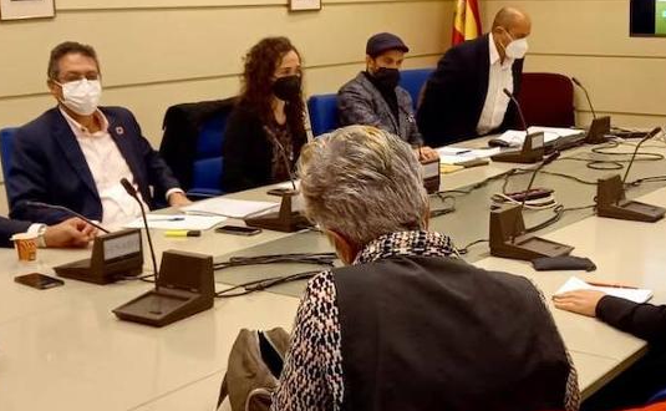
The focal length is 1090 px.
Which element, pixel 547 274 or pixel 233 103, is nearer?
pixel 547 274

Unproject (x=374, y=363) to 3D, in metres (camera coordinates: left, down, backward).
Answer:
(-0.06, 0.21, -1.47)

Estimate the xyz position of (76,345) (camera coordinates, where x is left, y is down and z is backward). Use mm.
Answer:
(516, 283, -2199)

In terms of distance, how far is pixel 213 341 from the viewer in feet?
7.29

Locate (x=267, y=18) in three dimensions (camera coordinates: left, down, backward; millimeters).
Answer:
(340, -966, -5732)

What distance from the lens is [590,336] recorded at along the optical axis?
222 cm

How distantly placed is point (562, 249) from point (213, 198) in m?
1.39

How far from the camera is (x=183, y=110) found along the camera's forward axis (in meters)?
4.42

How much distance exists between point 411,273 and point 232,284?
1.17 m

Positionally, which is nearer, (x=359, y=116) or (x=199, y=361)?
(x=199, y=361)

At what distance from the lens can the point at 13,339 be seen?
224cm

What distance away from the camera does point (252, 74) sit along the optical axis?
168 inches

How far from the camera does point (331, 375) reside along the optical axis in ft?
4.88

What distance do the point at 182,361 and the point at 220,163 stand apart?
2.38 metres

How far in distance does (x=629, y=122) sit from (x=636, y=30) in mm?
705

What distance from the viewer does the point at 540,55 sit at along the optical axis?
22.4ft

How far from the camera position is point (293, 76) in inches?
168

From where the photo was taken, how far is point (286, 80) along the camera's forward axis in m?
4.24

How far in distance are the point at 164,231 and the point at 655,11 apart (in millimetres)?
3661

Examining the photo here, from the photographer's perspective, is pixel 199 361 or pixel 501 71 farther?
pixel 501 71

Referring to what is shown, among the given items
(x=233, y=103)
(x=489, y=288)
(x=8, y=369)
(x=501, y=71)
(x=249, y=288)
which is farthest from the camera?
(x=501, y=71)

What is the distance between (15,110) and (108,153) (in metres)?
0.96

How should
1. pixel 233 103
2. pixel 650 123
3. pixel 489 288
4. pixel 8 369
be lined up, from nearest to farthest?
pixel 489 288 < pixel 8 369 < pixel 233 103 < pixel 650 123
